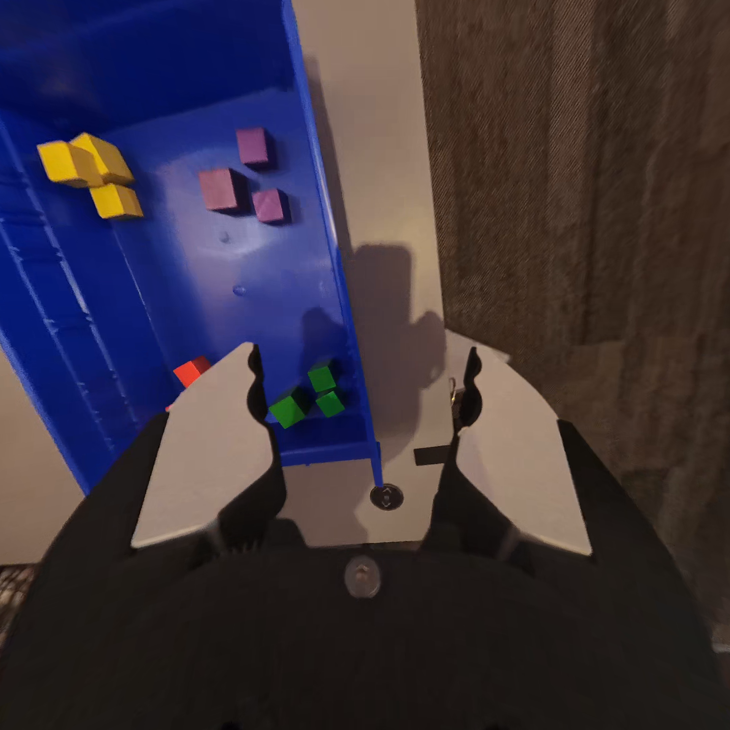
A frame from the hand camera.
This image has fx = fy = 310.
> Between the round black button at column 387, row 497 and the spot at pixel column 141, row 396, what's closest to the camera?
the spot at pixel column 141, row 396
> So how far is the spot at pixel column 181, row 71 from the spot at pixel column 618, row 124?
107.1 centimetres
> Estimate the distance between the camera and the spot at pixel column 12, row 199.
19.4 centimetres
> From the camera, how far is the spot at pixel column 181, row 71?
18.9 centimetres
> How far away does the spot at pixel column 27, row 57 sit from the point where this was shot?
16.3 centimetres
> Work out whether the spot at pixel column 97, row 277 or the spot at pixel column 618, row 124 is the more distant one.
the spot at pixel column 618, row 124
